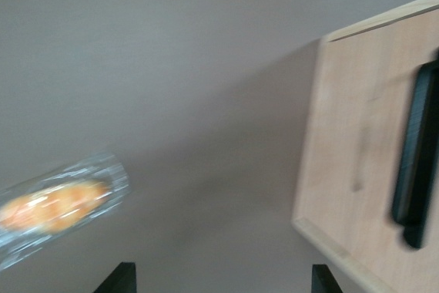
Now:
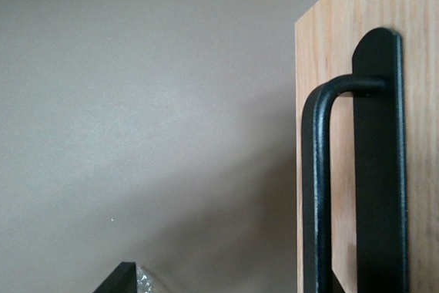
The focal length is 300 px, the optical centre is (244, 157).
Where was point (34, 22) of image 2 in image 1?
out of view
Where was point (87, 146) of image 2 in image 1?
[57, 38]
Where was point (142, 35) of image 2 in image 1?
out of view
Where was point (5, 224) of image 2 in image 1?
out of view
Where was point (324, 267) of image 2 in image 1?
on the gripper
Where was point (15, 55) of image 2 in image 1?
out of view
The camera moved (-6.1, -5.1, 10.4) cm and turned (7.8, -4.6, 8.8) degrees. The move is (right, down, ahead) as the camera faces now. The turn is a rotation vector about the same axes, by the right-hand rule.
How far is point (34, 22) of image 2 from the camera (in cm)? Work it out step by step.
Same point in image 1: out of view, so can't triangulate
Depth: about 30.5 cm
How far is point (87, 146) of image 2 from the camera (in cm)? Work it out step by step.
Same point in image 1: (57, 38)
Lens distortion: small
Without the rotation = (57, 38) rotated by (-7.8, 4.6, -8.8) degrees = (83, 113)
Shift in y = 113 - 146 = -33 px
Pixels from centre = 113 - 157 = -44 px
Depth = (focal length * move down - pixels from centre * move ahead) / shift = (300 * (-5.1) - (-44) * 10.4) / (-33) = (-1530 - (-457.6)) / (-33) = -1072.4 / (-33) = 32.5 cm
